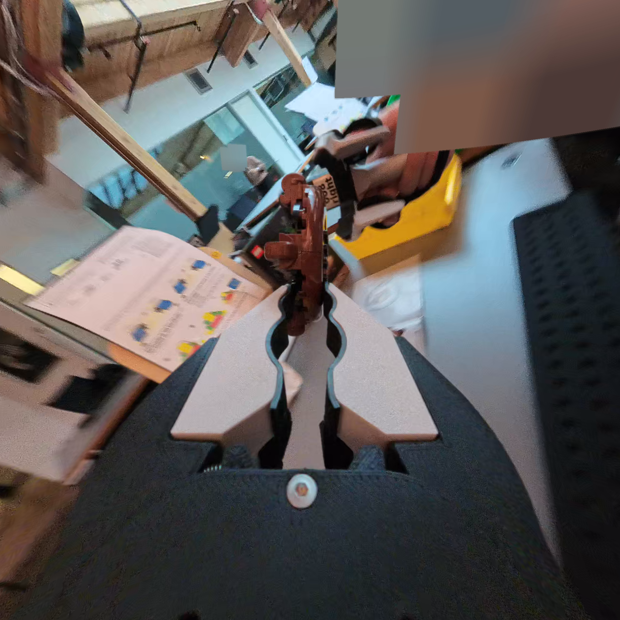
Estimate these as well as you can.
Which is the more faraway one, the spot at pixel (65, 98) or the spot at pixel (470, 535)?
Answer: spot at pixel (65, 98)
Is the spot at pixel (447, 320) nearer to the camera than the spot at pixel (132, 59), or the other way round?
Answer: spot at pixel (447, 320)
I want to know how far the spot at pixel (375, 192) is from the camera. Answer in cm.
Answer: 27.8
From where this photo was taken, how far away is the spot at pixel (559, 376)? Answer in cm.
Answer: 27.7
